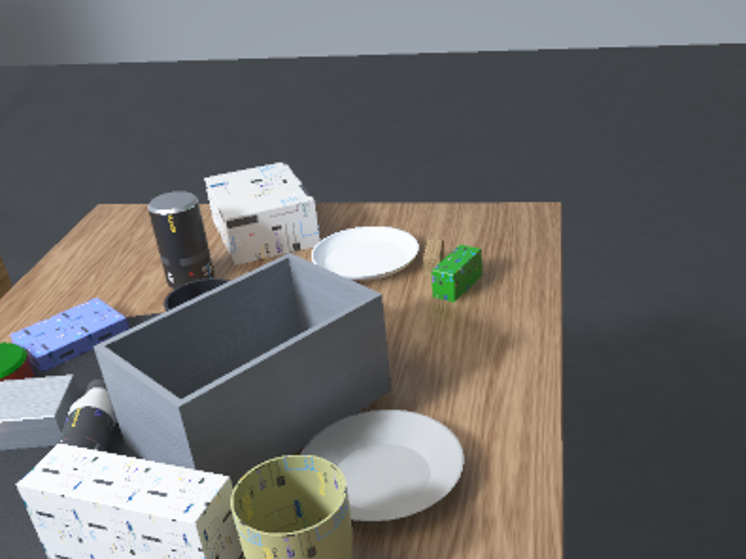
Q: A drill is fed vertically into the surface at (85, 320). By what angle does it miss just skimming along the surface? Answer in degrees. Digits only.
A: 90
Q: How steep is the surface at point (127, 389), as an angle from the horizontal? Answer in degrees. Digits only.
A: 90
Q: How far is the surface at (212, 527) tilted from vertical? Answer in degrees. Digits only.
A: 0
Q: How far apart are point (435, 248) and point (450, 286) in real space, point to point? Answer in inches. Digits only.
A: 4
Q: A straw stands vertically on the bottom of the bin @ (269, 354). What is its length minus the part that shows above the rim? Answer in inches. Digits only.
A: 5
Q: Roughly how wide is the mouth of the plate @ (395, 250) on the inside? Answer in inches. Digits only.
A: 6
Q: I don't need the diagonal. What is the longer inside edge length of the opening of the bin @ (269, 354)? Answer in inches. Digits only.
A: 9
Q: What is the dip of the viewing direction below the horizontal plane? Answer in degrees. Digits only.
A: 29
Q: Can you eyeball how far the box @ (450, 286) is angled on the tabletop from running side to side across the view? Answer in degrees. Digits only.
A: 57
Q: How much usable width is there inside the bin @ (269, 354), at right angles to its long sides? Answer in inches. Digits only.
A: 5
